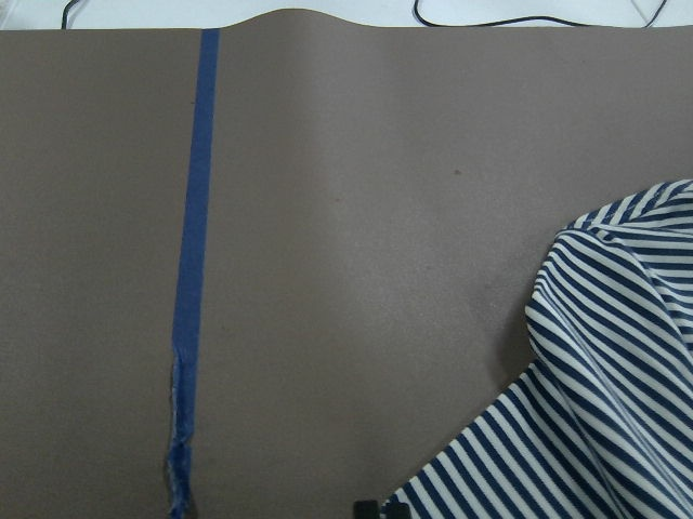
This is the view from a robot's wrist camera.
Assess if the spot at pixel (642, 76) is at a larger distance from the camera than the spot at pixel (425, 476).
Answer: Yes.
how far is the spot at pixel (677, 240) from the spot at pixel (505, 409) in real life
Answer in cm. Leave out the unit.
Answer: 11.6
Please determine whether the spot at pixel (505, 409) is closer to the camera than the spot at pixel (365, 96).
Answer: Yes.
